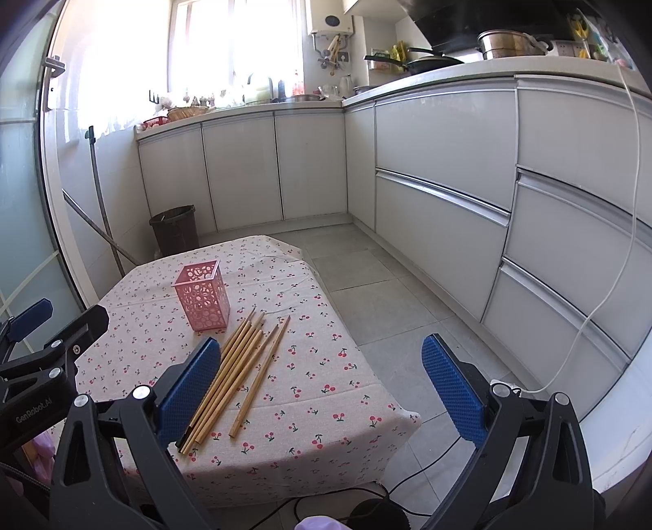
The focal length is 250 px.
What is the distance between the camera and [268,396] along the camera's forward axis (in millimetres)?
292

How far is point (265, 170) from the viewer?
1.304 m

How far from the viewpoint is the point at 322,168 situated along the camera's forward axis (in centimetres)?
138.3

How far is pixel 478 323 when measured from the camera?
64.8cm

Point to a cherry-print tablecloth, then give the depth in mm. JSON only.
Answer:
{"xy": [326, 367], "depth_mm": 334}

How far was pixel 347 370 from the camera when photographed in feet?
1.068

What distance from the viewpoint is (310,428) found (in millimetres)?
251

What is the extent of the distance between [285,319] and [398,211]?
0.729 meters

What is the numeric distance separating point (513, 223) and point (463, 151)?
0.241 metres

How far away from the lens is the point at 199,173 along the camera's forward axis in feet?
3.943

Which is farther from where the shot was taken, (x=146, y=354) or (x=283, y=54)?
(x=283, y=54)

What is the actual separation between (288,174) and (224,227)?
0.489 m

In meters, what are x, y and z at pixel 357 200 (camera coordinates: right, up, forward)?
(0.200, 0.387, 1.363)

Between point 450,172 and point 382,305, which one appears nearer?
point 450,172

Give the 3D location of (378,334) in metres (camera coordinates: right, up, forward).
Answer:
(0.175, -0.198, 0.742)

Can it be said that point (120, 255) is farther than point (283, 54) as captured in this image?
No

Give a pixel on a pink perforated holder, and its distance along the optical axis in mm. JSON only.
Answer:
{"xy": [202, 297], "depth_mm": 378}

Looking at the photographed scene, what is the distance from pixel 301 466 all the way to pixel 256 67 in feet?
7.214

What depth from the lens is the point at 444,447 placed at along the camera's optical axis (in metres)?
0.396
